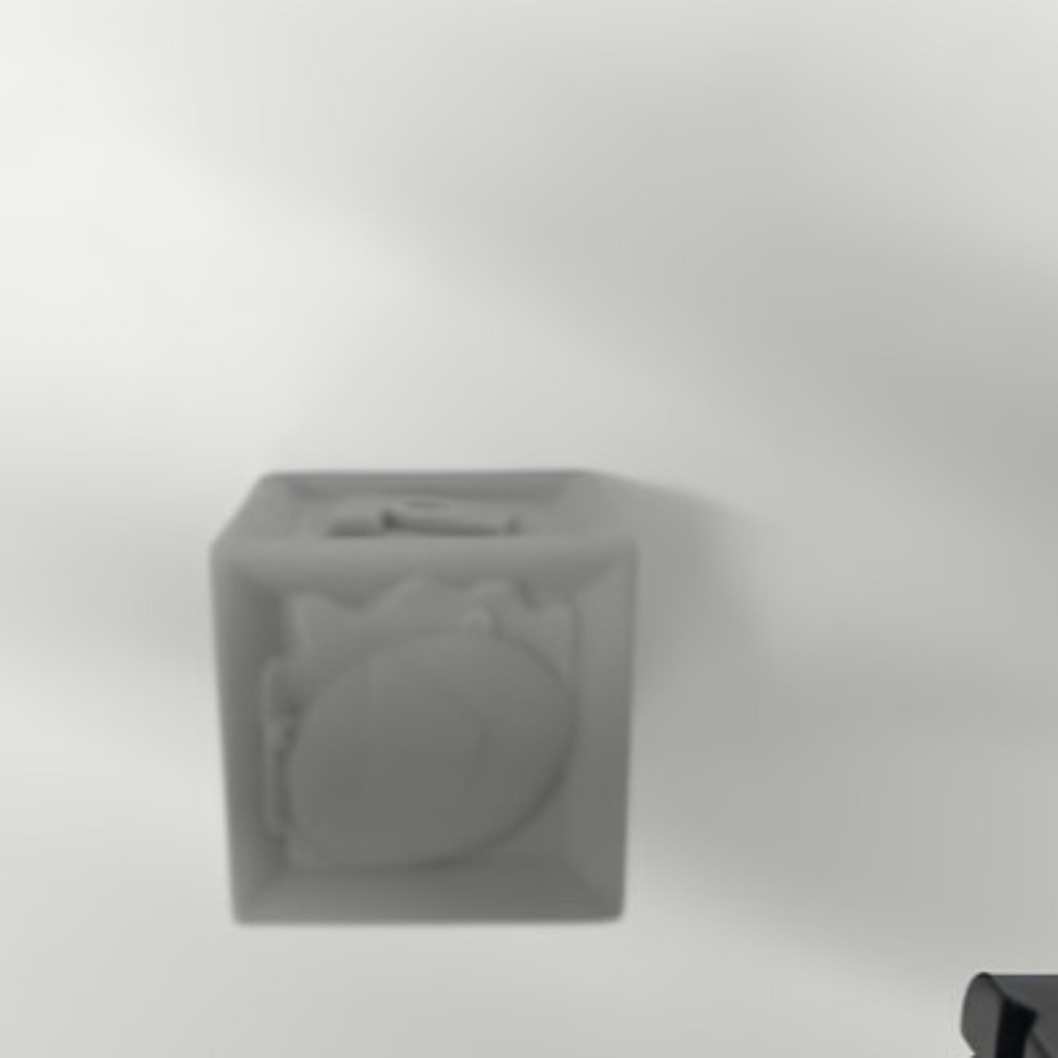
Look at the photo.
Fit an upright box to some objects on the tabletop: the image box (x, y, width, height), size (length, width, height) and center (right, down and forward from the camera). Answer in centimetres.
- gray toy block: [212, 471, 425, 450], [5.4, 5.4, 5.3], [-1.4, 2.2, 20.2] cm

